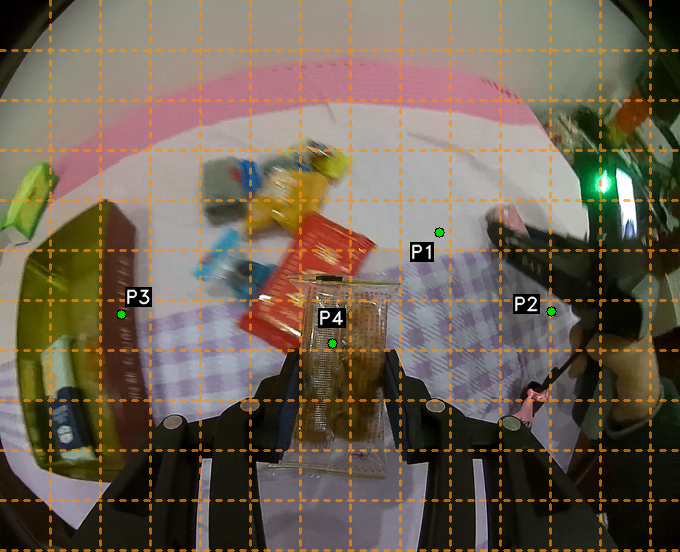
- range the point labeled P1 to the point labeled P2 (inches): 6.1
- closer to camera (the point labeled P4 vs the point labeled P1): point labeled P4
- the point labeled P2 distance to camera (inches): 8.4
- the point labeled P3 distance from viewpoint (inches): 6.1
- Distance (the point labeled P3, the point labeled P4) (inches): 7.1
